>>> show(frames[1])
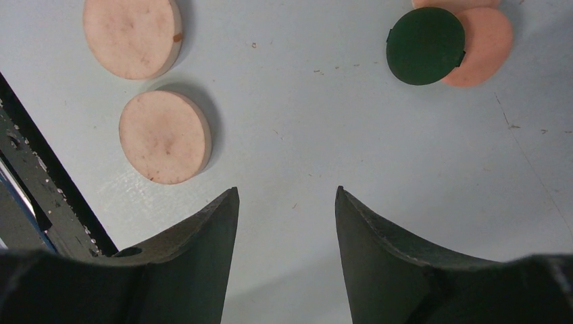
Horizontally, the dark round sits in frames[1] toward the right.
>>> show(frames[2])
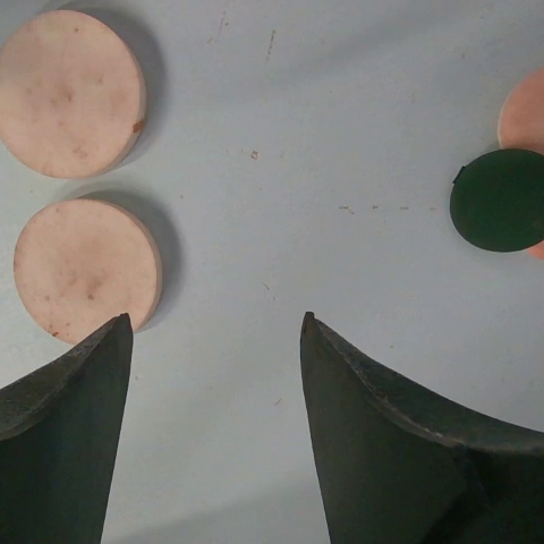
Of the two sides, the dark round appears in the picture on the right.
